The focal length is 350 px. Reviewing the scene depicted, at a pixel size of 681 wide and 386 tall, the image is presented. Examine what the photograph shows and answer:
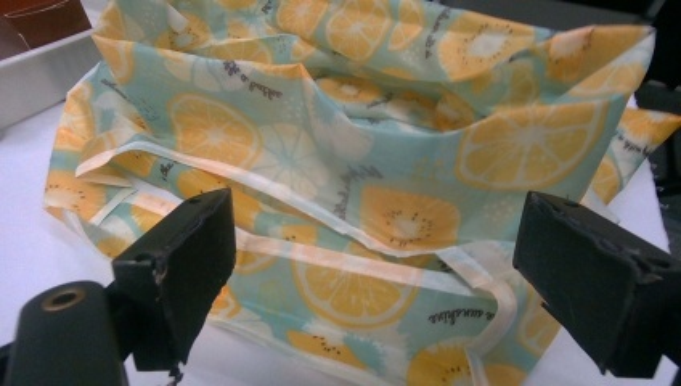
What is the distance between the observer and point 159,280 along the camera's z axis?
0.063 m

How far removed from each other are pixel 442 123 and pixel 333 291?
154 mm

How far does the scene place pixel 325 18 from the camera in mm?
243

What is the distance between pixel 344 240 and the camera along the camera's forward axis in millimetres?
152

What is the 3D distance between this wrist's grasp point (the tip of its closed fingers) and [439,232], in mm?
40

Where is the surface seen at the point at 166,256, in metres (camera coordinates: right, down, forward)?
(-0.032, 0.012, 0.065)

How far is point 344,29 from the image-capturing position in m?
0.234

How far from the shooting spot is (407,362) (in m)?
0.131

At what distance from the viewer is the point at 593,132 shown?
11.1 cm

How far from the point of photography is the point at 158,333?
66 mm

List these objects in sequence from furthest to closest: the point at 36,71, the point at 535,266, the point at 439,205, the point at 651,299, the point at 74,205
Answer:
the point at 36,71
the point at 74,205
the point at 439,205
the point at 535,266
the point at 651,299

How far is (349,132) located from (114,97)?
0.151 meters

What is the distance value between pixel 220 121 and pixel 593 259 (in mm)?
153

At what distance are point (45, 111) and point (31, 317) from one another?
0.247 m

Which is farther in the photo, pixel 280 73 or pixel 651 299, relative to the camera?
pixel 280 73

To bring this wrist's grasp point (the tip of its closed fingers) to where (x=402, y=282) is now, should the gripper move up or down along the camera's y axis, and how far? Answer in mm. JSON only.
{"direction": "down", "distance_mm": 27}

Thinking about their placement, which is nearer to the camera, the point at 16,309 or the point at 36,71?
the point at 16,309

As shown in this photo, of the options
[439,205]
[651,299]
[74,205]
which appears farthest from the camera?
[74,205]

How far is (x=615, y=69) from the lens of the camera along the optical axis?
12.0 cm

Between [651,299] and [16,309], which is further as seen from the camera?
[16,309]

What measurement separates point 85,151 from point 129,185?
0.029m

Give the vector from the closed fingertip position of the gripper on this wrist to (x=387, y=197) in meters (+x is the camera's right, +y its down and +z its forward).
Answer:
(0.010, -0.007, 0.021)

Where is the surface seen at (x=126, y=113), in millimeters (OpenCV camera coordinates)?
(-113, -43, 184)

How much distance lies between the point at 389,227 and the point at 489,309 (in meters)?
0.048

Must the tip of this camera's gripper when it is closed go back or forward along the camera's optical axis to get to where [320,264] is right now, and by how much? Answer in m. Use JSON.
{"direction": "forward", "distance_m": 0.032}

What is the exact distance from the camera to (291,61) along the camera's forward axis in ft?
0.863

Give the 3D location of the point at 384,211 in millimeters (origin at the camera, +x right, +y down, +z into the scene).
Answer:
(19, 7, 144)
